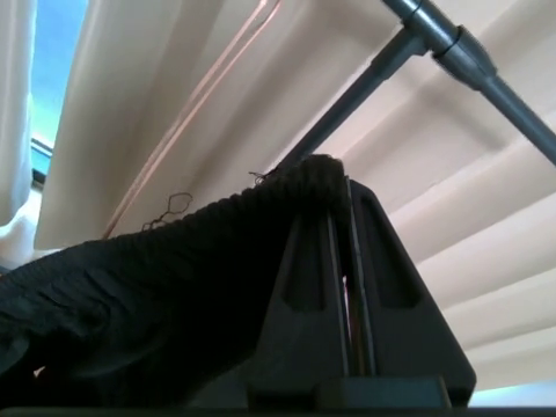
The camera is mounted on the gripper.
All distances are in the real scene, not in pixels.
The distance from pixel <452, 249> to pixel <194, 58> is 0.61 m.
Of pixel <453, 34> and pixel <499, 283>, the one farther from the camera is pixel <499, 283>.
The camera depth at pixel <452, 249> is 0.76 m.
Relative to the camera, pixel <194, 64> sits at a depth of 0.60 m.
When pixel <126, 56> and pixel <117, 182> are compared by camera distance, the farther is pixel <117, 182>.
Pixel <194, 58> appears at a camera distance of 0.60 m.
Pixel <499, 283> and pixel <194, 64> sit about 0.76 m from each other.
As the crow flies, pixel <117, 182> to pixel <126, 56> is 0.38 m.
